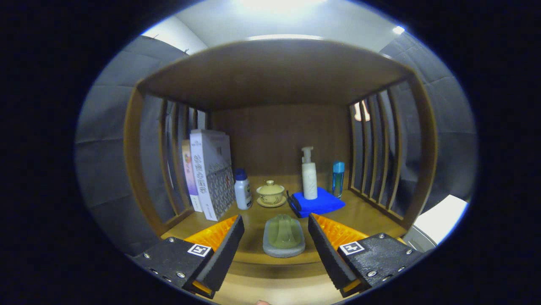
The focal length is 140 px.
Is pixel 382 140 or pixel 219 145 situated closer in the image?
pixel 382 140

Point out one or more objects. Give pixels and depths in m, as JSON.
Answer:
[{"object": "saucer", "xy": [275, 205], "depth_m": 0.372}, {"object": "wooden countertop", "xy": [258, 216], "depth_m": 0.335}, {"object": "grey dish", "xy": [283, 250], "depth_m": 0.178}, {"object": "blue cap", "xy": [241, 174], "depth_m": 0.365}]

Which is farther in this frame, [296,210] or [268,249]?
[296,210]

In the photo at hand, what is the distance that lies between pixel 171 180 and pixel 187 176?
0.053m

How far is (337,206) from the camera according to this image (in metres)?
0.332

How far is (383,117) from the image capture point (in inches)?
9.67

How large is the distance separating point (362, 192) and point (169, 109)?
0.633m

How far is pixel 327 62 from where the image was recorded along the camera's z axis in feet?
0.553

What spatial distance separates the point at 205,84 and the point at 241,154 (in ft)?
1.011

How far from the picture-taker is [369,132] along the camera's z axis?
13.23 inches

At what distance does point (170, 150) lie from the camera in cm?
27.4

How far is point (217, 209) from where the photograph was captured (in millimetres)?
313

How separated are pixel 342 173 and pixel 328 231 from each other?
320 mm

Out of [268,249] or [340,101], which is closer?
[268,249]

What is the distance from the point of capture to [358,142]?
16.62 inches

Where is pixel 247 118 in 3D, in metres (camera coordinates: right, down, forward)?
(-0.096, -0.162, 0.468)

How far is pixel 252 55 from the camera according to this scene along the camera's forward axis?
5.99 inches

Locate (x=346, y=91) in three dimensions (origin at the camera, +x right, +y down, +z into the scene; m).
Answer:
(0.195, -0.205, 0.293)
